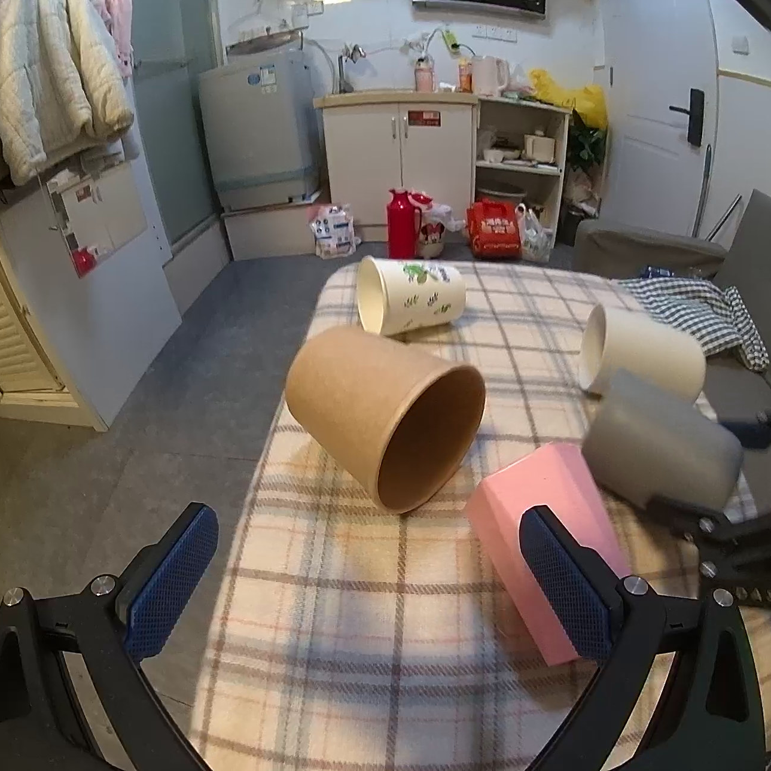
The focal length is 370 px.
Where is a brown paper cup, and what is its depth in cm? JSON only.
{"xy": [396, 413], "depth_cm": 15.4}
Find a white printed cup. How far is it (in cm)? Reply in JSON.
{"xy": [402, 296], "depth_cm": 28.1}
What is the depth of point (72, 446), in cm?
93.4
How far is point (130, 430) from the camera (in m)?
0.969
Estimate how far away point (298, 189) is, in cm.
153.2
